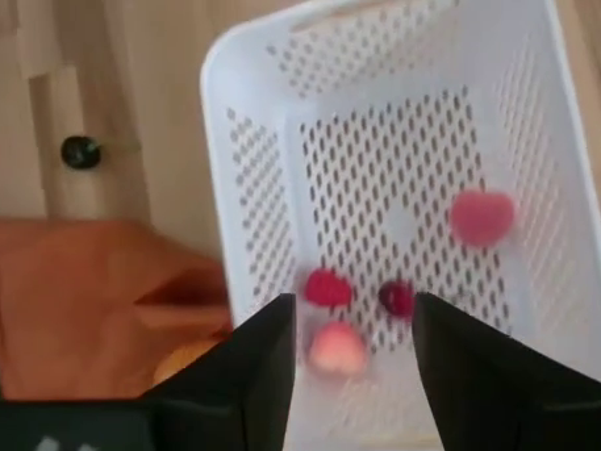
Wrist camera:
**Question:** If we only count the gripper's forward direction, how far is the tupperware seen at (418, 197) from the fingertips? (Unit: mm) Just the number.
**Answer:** 147

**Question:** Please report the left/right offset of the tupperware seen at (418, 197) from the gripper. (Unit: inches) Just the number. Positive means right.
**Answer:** 1.8

